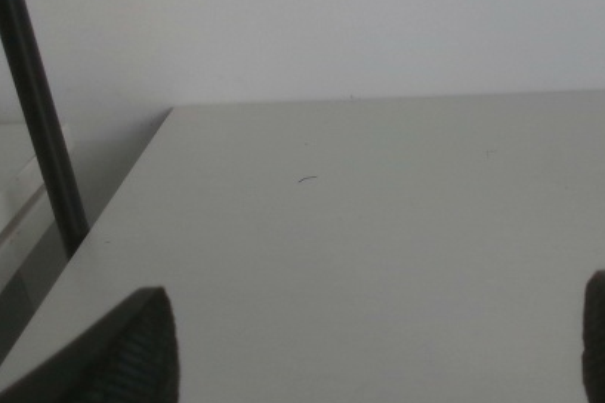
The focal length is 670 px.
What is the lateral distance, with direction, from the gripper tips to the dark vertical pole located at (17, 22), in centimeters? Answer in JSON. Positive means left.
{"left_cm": 20.3}

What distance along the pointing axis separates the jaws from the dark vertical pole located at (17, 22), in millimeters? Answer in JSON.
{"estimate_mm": 293}

